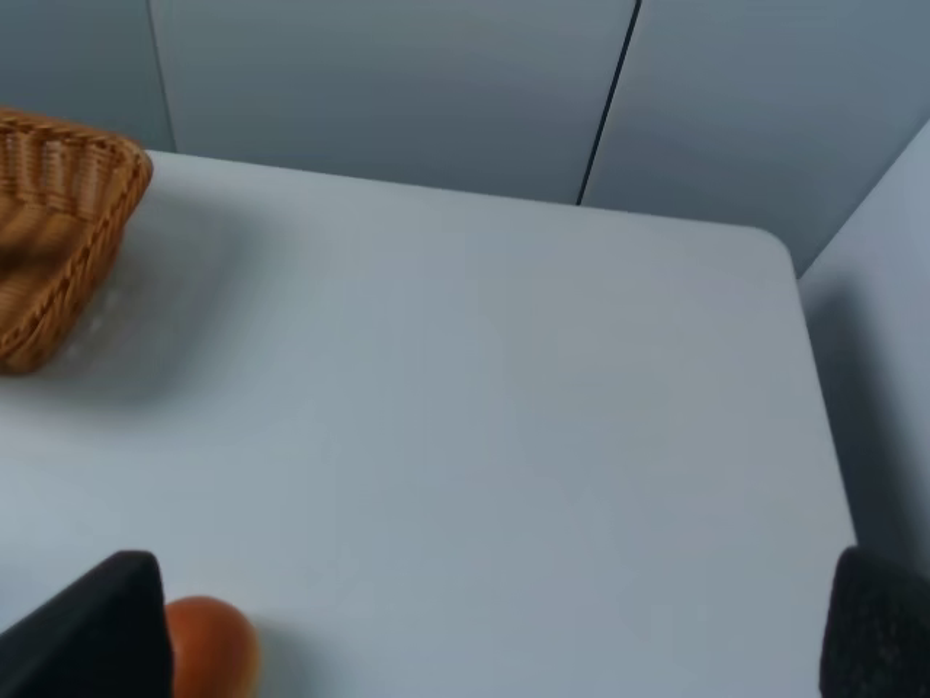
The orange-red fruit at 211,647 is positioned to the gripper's left.
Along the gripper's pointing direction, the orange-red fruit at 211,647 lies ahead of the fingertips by 242 mm.
